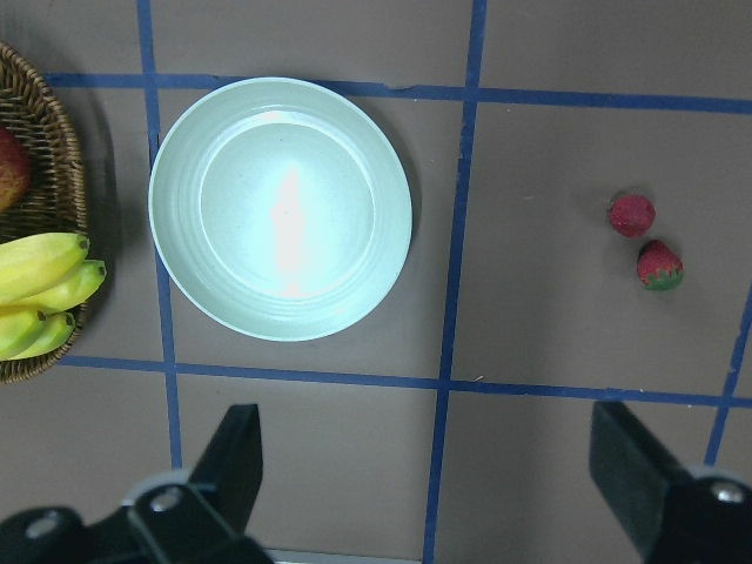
Q: How far apart are the jaw tips and the red berry seen at (x=632, y=212) (cm)?
A: 31
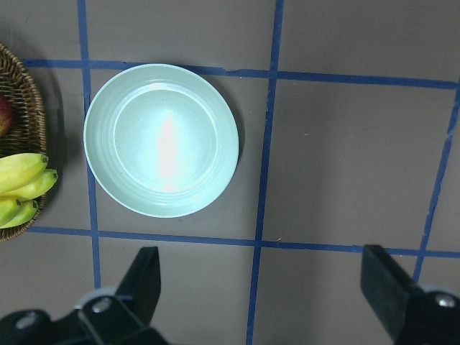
Q: How far apart are the jaw tips and the plate seen at (x=160, y=133) (cm)?
A: 32
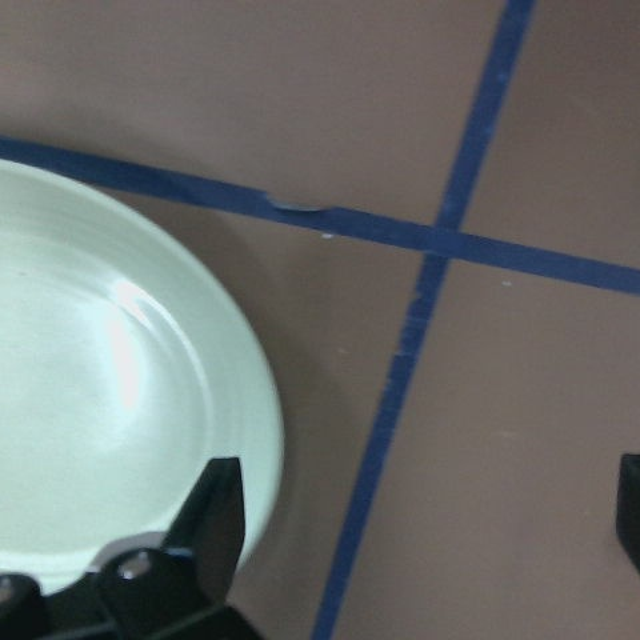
Q: How far apart are the jaw tips and the pale mint plate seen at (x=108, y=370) (cm)?
A: 13
